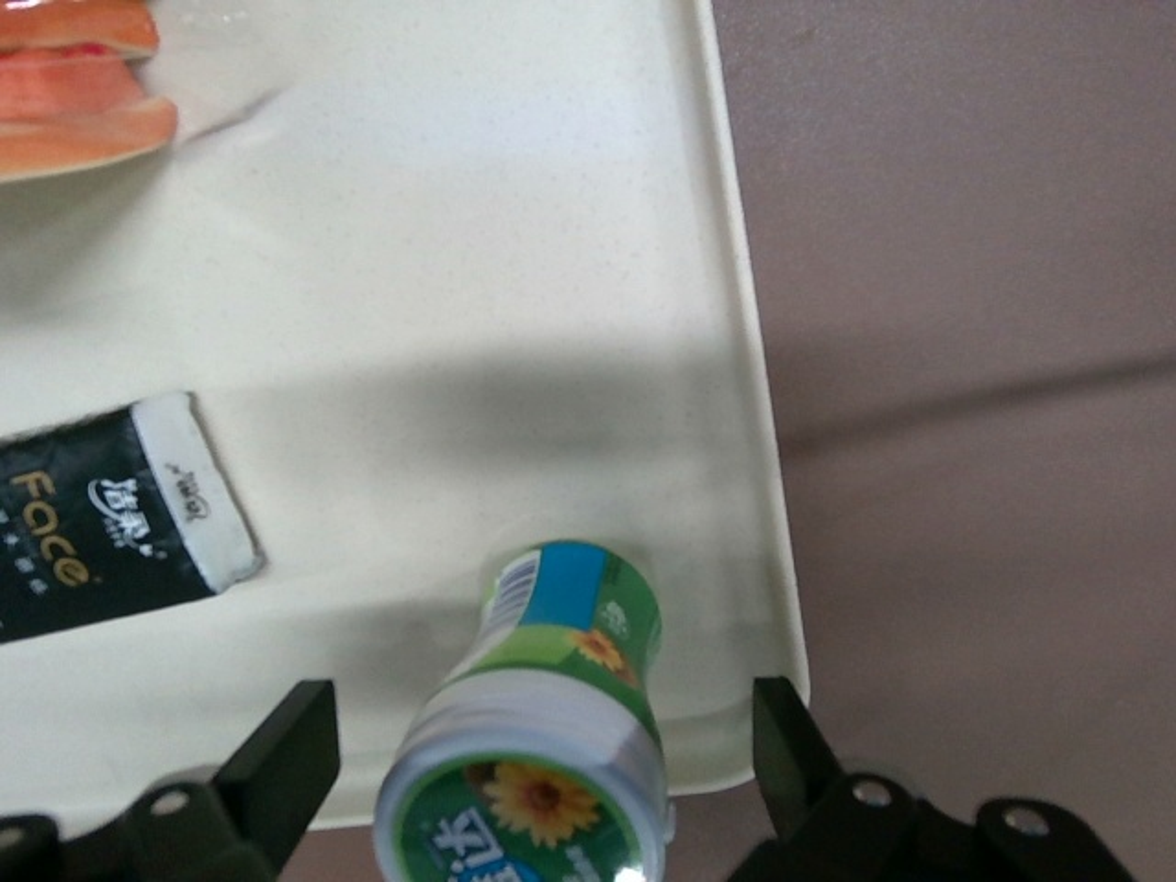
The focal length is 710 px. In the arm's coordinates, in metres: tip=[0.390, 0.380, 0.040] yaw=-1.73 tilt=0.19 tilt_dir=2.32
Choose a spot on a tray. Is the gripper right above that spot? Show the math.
Tray: pixel (430, 258)
Where the gripper would land: (551, 685)
Offset right in the picture ≈ -0.037 m
Offset up in the picture ≈ 0.090 m
Picture right, in the arm's axes = (cos(yaw), sin(yaw)) = (cos(-1.73), sin(-1.73)) = (-0.159, -0.987)
Picture up, in the arm's axes = (-sin(yaw), cos(yaw)) = (0.987, -0.159)
Move = offset right × picture right + offset up × picture up = -0.037 × (-0.159, -0.987) + 0.090 × (0.987, -0.159) = (0.095, 0.022) m
Target = tip + move = (0.390, 0.380) + (0.095, 0.022) = (0.485, 0.402) m
Distance to move = √(0.095² + 0.022²) = 0.098 m
Lined up (within 0.02 m)? 0.098 ≥ 0.02, so no
